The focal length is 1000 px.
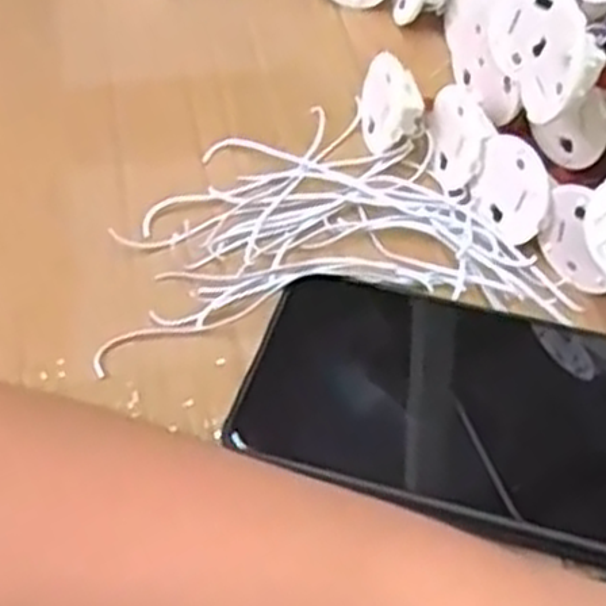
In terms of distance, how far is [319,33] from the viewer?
1.520 feet

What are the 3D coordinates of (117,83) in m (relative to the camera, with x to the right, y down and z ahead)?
(-0.082, -0.097, 0.441)

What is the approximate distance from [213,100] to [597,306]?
0.178m

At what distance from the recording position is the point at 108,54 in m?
0.453

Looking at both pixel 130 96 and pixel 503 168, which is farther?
pixel 130 96

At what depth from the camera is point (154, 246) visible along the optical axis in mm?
367

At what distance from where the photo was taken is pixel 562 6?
1.100 ft

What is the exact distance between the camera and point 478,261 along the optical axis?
0.348 metres

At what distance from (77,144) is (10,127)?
1.30 inches

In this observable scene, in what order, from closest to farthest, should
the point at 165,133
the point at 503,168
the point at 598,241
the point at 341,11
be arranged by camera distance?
the point at 598,241
the point at 503,168
the point at 165,133
the point at 341,11

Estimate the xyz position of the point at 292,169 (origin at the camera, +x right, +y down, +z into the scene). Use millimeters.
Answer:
(-4, -52, 389)

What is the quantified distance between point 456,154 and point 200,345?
0.396ft

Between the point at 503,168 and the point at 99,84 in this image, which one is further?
the point at 99,84

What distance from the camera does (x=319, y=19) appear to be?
1.535 ft

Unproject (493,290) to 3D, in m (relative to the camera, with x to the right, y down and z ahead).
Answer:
(0.066, -0.004, 0.346)

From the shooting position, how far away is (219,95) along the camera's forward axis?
41.8 cm

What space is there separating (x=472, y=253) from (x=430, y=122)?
2.74 inches

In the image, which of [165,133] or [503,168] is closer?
[503,168]

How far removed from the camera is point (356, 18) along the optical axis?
0.470 metres

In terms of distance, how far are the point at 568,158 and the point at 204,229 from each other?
139 mm

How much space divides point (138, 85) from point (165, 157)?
5.0 cm

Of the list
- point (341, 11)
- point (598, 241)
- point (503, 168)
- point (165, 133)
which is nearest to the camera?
point (598, 241)

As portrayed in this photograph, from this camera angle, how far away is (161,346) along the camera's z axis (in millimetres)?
340
